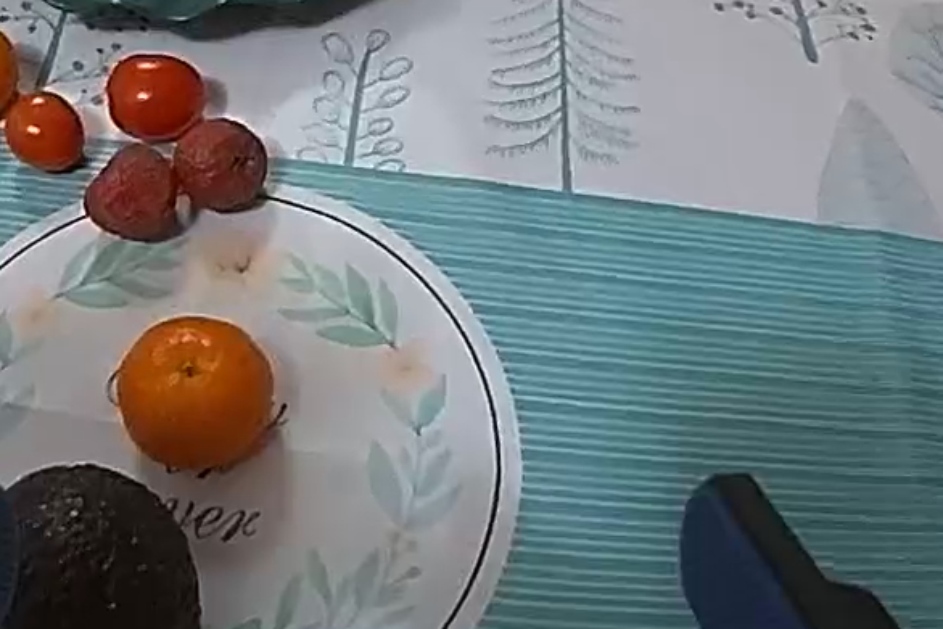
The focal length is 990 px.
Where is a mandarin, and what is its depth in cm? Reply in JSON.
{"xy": [192, 393], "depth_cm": 26.9}
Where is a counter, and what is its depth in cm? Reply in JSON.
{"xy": [908, 269], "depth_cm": 33.1}
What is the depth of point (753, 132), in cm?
36.6
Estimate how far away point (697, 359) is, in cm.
31.1
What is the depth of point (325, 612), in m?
0.27
